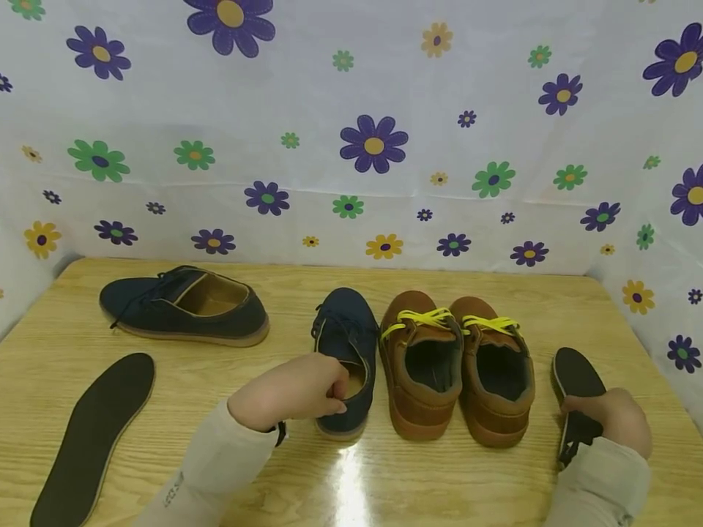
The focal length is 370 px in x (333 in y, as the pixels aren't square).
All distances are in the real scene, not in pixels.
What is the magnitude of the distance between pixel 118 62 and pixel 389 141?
33.9cm

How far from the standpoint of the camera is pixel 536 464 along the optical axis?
45.5 cm

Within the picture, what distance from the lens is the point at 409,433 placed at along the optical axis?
467 millimetres

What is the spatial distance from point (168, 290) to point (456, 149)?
0.475m

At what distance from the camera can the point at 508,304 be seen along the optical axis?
0.666m

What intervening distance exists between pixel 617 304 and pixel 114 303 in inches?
33.37

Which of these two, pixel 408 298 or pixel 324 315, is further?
pixel 408 298

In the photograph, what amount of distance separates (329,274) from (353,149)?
0.265 m

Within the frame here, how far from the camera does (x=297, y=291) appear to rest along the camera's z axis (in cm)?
67.0

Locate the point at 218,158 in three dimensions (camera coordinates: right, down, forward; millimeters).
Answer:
(-192, -172, 573)

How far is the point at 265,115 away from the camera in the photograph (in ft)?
1.724

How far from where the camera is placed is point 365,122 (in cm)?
52.4

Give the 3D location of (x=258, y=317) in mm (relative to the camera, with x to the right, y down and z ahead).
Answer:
(-139, 90, 585)

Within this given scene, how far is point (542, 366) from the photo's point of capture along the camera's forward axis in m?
0.557

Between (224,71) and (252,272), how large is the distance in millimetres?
363

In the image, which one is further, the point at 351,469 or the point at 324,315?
the point at 324,315

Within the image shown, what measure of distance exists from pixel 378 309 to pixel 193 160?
14.89 inches

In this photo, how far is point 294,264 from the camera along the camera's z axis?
2.390 feet

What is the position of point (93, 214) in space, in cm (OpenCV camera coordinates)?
(-41.2, -8.8, 65.2)

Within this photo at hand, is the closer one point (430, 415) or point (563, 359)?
point (430, 415)

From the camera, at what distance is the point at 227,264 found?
732mm
